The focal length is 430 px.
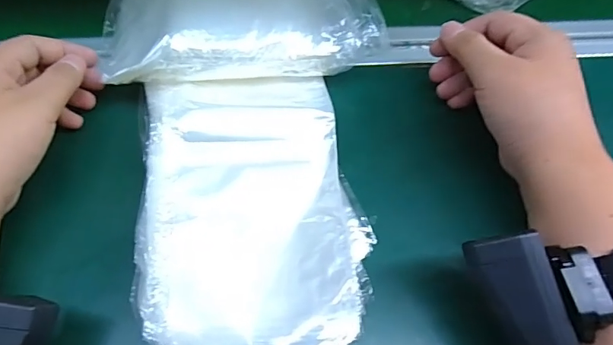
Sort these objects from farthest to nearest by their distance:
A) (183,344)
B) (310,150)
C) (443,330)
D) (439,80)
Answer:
1. (439,80)
2. (310,150)
3. (443,330)
4. (183,344)

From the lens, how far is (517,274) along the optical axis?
217 mm

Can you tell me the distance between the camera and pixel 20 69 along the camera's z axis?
246 millimetres

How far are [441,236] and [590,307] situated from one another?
8.4 centimetres

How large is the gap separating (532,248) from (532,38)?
0.432 feet

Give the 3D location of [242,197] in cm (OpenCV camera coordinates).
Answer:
(-4.0, 1.5, 26.3)

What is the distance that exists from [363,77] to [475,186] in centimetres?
11.3

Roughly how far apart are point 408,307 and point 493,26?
189 millimetres

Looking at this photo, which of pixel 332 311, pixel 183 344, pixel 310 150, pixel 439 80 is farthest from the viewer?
pixel 439 80

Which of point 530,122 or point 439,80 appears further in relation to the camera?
point 439,80

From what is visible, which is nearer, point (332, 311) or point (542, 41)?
point (332, 311)

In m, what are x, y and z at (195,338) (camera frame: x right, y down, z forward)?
(-0.056, 0.082, 0.211)

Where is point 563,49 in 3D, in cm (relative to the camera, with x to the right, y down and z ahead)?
(14.9, -7.4, 26.9)

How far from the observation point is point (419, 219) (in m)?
0.285

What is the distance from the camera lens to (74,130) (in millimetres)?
287

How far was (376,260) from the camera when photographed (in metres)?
0.268

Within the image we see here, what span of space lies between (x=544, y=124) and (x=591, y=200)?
0.045m

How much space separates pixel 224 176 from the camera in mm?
267

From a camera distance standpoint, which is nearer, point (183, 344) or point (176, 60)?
point (183, 344)

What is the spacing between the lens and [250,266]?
0.797ft

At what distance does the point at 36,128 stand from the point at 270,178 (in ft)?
0.460

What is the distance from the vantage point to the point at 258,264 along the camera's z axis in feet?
0.803

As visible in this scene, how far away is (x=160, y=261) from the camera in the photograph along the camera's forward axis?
0.227m
